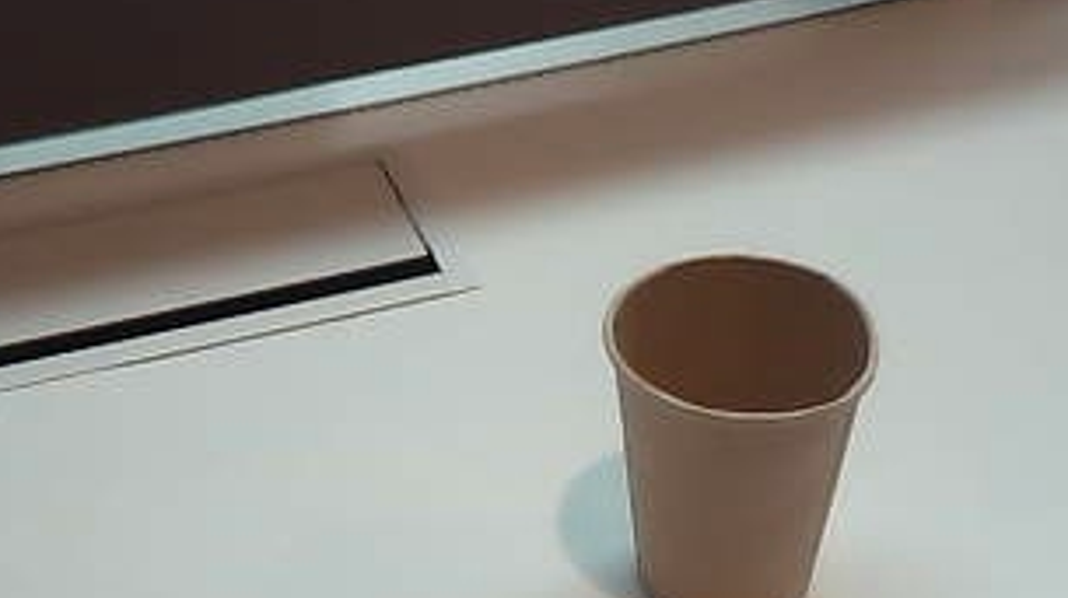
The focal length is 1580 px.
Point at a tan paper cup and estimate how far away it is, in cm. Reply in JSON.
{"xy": [737, 351], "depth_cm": 47.5}
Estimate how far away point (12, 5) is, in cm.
63.0
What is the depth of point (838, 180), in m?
0.658
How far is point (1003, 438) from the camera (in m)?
0.530
